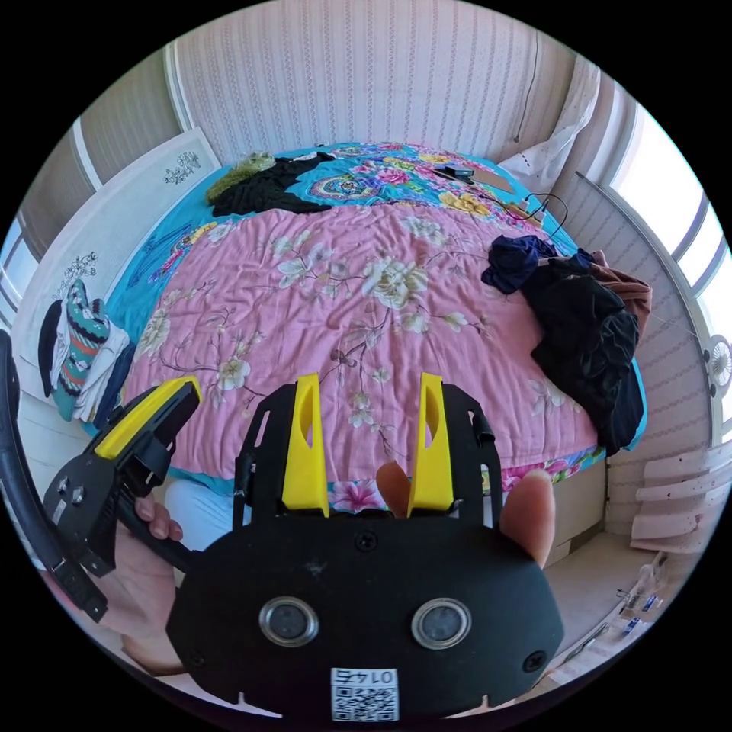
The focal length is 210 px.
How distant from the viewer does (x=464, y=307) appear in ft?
1.82

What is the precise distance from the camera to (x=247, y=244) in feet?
2.17

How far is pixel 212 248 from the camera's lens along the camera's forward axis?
0.67 m

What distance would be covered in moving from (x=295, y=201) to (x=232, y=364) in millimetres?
832

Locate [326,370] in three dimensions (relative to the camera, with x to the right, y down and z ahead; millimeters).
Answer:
(-91, -7, 487)

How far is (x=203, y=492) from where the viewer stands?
437 millimetres

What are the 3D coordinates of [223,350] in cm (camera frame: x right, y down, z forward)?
(-38.5, -6.4, 50.4)

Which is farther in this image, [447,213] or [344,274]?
[447,213]

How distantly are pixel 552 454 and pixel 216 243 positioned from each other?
1.41m

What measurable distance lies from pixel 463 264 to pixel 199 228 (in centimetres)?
128.9

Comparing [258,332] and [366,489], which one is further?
[258,332]

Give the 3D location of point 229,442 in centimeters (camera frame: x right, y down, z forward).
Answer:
(-31.8, 15.9, 42.7)

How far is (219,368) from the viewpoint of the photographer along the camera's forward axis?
0.49m

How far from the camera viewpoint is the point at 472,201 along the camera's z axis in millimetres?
815

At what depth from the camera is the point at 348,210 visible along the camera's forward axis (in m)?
0.73

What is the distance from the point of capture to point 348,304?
56.2 cm

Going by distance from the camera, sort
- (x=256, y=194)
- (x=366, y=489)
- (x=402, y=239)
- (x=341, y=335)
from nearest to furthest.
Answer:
(x=366, y=489)
(x=341, y=335)
(x=402, y=239)
(x=256, y=194)

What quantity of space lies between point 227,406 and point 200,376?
137 millimetres

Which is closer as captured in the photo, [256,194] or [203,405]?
[203,405]

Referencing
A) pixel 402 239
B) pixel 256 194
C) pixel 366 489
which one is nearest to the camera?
pixel 366 489

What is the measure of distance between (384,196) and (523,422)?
1.05m

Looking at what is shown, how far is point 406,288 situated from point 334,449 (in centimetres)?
46.5

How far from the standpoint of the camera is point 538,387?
46.9 cm
